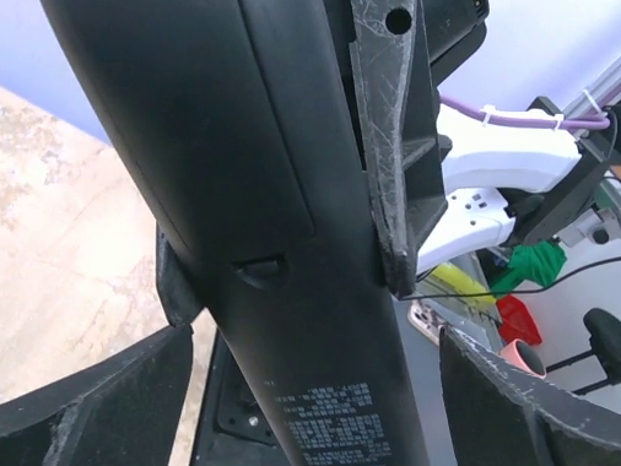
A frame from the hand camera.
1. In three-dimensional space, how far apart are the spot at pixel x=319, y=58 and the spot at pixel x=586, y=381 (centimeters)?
246.5 centimeters
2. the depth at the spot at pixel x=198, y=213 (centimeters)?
10.1 centimeters
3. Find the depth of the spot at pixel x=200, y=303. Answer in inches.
4.7 inches
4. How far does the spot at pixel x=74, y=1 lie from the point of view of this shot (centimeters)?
8.0 centimeters
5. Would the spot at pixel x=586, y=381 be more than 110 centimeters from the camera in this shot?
yes
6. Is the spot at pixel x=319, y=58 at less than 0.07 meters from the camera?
no
